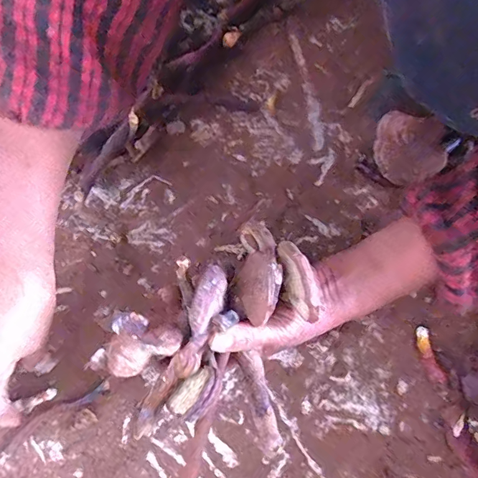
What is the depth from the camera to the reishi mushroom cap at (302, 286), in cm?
29.1
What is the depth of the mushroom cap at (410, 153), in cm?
42.2
